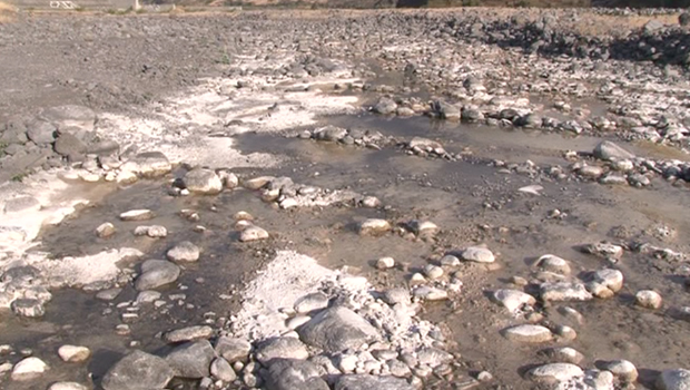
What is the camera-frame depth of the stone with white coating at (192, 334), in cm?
516.4
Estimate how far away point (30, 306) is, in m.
5.49
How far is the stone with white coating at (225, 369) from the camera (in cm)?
468.8
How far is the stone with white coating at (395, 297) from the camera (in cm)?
564.8
